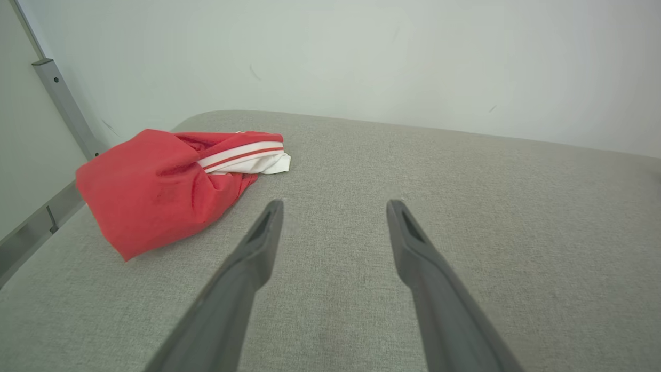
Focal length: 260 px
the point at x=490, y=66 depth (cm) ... 53.2
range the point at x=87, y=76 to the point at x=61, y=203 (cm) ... 33.3
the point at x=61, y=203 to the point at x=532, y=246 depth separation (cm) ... 39.4
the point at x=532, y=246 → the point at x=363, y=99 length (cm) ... 45.1
